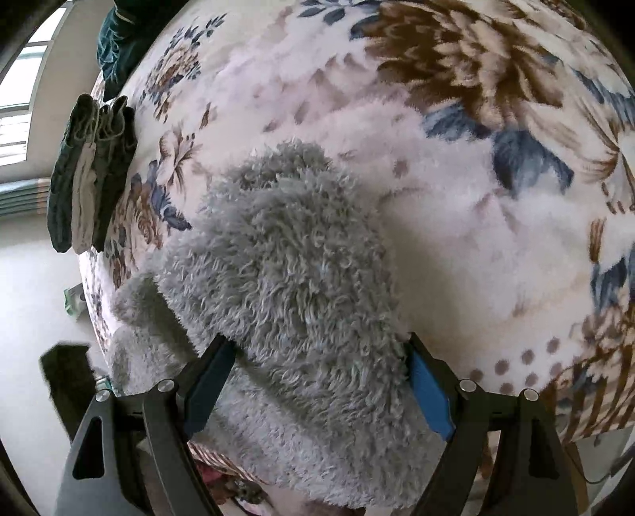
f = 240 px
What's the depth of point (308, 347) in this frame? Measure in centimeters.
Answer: 10.6 centimeters.
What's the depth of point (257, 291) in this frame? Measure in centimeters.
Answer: 10.7 centimeters.
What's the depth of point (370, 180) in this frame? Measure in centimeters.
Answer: 15.1 centimeters.
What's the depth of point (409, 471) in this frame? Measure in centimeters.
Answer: 10.9 centimeters.
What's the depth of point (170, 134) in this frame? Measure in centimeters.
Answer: 25.3 centimeters.
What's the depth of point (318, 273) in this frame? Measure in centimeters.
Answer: 10.4 centimeters.
